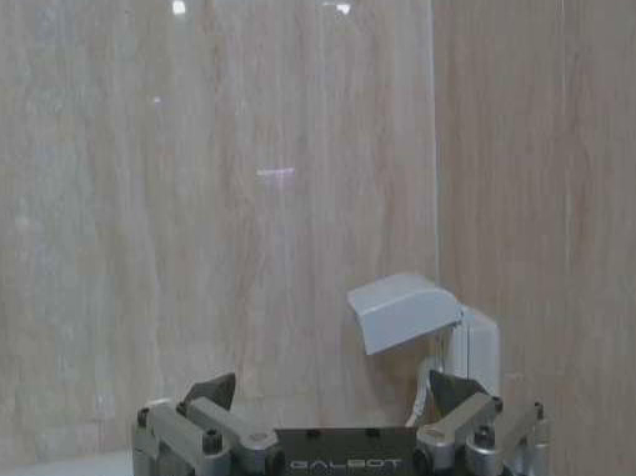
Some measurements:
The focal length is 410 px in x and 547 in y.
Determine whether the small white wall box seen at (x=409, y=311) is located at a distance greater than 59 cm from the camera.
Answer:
no
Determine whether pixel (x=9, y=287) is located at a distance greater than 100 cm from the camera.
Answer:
no
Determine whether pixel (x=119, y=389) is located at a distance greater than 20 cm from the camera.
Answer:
yes
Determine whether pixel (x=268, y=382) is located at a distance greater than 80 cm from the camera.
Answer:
no
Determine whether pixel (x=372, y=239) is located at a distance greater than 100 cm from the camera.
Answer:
no
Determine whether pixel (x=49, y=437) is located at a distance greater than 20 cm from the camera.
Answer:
yes
